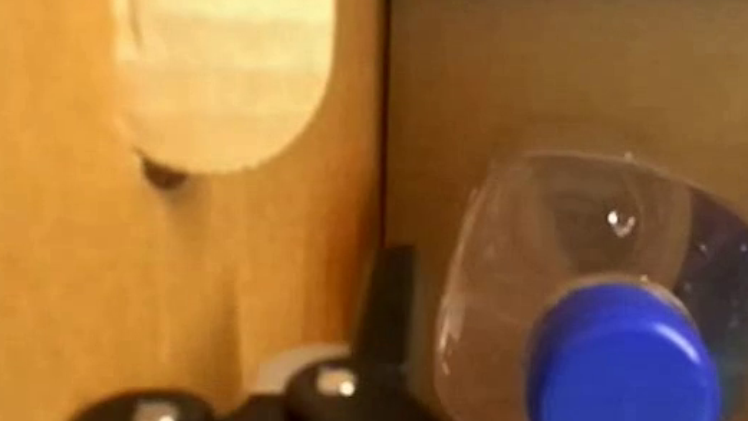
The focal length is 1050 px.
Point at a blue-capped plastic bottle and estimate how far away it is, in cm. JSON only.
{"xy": [597, 318], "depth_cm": 16.1}
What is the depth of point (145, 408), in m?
0.109
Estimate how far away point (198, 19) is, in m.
0.135
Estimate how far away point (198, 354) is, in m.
0.156
